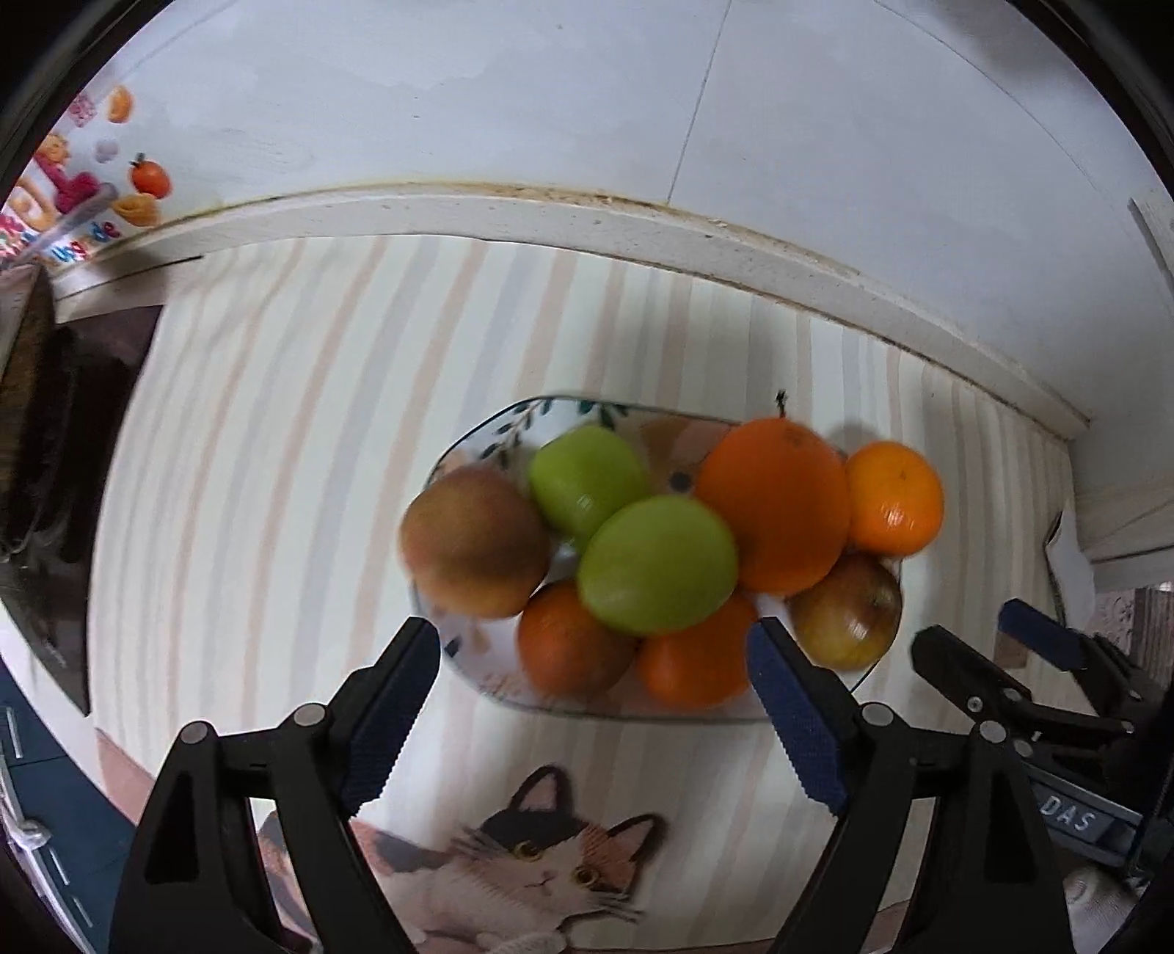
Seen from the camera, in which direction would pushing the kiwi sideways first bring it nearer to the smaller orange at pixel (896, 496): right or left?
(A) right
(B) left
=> (A) right
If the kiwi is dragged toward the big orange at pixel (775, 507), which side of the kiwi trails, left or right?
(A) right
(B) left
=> (B) left
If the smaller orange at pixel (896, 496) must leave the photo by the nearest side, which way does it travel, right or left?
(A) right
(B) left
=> (A) right
